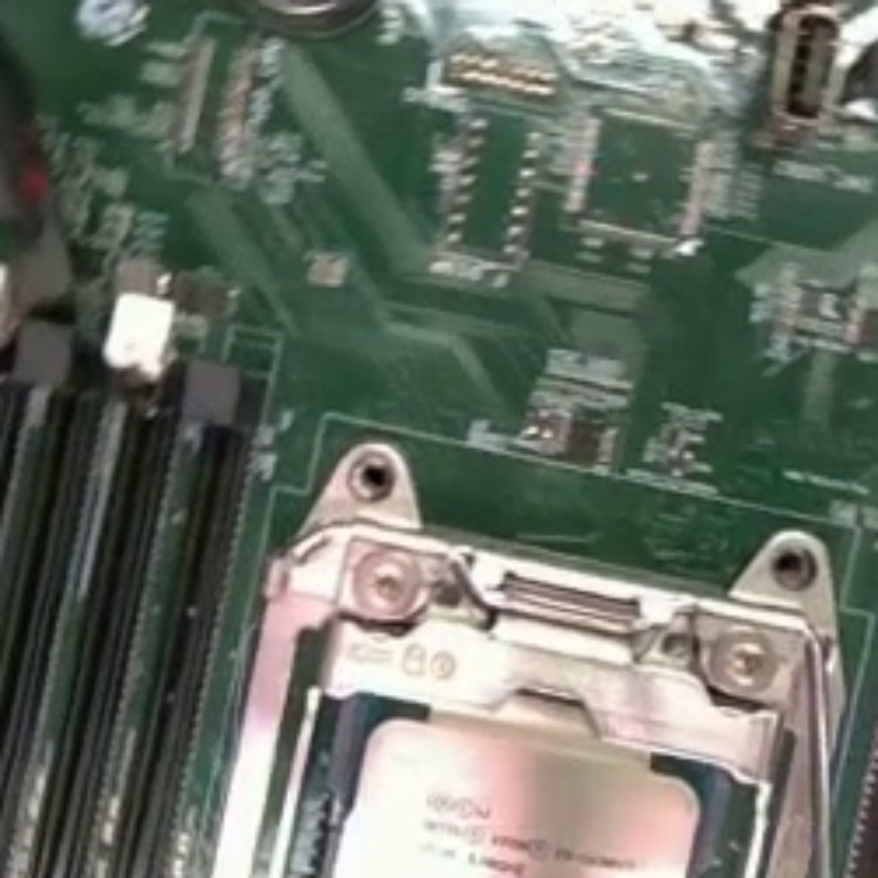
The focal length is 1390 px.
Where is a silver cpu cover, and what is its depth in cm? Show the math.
Position in the image: (557, 701)
Endpoints: (238, 748), (828, 863)
Size in pixels = sqrt((828 - 238)^2 + (863 - 748)^2) = 601 px
Real size: about 7.7 cm
Depth = focal length * real size / size in pixels = 1390 * 7.7 / 601 = 17.8 cm
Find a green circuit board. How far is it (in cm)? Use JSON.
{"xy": [494, 229], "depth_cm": 17.9}
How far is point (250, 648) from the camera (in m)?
0.178
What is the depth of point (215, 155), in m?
0.180
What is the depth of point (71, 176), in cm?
18.1
